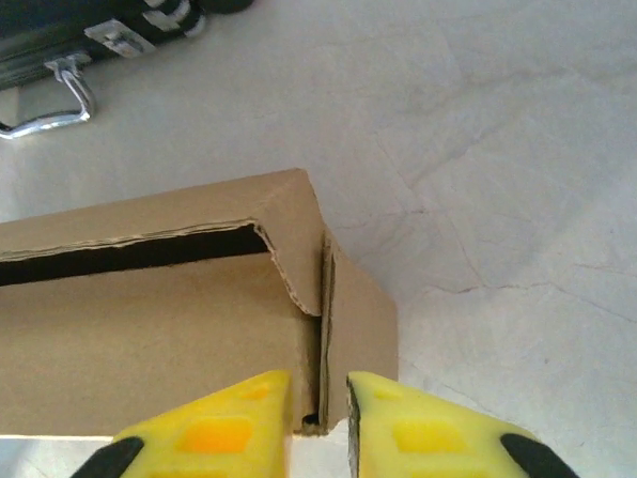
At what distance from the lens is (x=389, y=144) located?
0.263 m

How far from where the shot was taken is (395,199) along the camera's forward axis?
26.3cm

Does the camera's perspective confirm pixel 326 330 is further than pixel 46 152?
No

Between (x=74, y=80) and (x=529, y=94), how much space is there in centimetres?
30.3

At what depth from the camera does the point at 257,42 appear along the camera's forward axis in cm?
28.6

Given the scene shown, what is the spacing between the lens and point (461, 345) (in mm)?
253

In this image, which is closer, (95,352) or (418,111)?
(95,352)

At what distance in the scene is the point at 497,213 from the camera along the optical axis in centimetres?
24.7

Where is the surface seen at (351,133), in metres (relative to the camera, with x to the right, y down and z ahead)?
(0.021, -0.068, 0.269)

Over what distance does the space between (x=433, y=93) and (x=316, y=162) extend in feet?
0.273

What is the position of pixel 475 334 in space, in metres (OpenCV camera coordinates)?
(0.093, 0.057, 0.251)

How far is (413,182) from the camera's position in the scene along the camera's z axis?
26.0 centimetres

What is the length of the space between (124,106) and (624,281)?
350 millimetres

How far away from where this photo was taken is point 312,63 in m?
0.276

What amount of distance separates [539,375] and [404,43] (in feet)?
0.704

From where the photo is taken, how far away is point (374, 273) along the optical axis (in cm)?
26.7

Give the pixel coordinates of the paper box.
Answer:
(138, 330)

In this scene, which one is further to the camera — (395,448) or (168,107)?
(168,107)
